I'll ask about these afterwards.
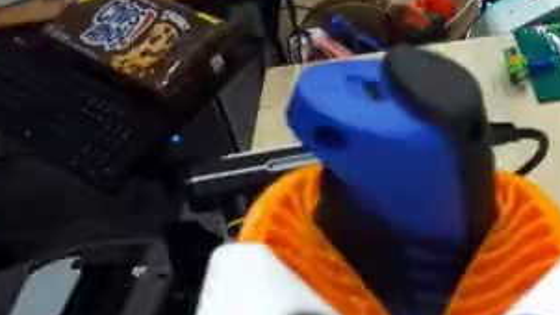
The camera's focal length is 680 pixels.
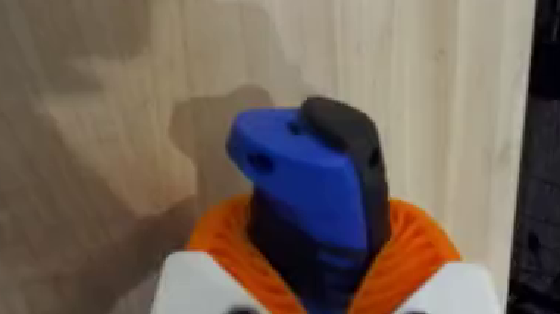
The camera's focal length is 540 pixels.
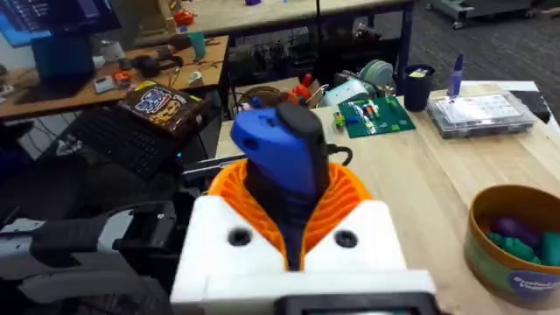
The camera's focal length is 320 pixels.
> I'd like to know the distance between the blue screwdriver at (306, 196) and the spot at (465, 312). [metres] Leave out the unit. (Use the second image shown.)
0.051
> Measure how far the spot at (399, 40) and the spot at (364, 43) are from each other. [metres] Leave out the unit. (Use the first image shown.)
0.058
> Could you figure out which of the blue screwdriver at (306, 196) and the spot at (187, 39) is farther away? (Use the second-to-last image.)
spot at (187, 39)
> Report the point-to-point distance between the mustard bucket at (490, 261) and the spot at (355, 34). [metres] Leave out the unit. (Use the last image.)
2.221
